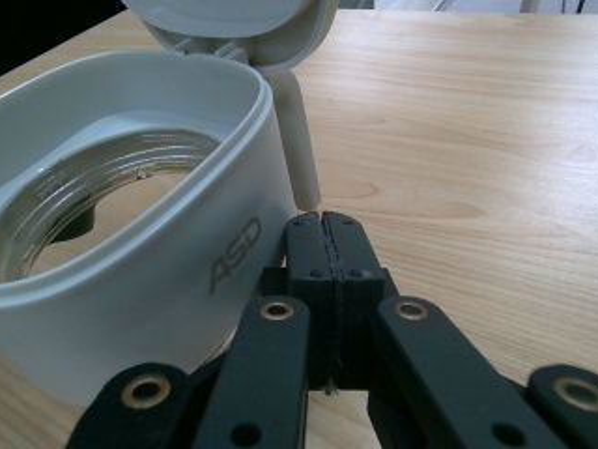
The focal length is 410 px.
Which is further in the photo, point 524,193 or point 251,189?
point 524,193

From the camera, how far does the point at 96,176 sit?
0.14m

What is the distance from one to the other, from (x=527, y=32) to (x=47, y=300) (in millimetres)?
364

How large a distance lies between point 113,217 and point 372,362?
0.19 metres

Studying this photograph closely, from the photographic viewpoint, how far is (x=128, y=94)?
150 millimetres

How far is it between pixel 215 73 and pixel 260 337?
0.296 ft

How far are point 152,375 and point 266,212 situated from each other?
0.05 metres

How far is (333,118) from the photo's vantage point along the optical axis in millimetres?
265

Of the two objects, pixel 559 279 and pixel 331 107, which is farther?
pixel 331 107

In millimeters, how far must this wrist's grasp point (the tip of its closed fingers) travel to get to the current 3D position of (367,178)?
115

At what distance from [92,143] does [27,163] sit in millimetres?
22

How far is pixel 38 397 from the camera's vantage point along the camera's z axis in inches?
6.04

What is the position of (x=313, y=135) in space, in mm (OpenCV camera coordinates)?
(9, -56, 255)

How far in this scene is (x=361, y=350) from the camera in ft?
0.27

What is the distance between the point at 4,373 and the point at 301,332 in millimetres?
161

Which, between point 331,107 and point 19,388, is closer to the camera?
point 19,388

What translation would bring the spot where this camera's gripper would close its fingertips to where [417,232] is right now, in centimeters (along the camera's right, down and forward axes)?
(4.9, -0.5, 7.4)

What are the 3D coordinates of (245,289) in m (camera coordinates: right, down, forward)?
(-0.013, 0.016, 0.099)

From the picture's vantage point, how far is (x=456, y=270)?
0.557 feet

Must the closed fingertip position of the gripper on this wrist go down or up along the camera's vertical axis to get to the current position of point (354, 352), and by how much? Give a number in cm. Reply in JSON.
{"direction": "down", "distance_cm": 1.7}

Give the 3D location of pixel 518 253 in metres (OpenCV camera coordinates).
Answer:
(0.092, 0.012, 0.172)

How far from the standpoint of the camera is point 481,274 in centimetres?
16.7

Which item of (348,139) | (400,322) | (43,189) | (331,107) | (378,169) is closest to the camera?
(400,322)

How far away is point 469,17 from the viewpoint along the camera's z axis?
34.6 cm

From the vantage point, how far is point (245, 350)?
0.205 ft

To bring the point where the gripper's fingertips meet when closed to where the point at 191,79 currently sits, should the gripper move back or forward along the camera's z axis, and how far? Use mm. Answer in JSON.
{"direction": "forward", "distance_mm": 22}

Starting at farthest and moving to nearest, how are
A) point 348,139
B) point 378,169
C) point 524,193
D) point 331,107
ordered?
point 331,107 → point 348,139 → point 378,169 → point 524,193
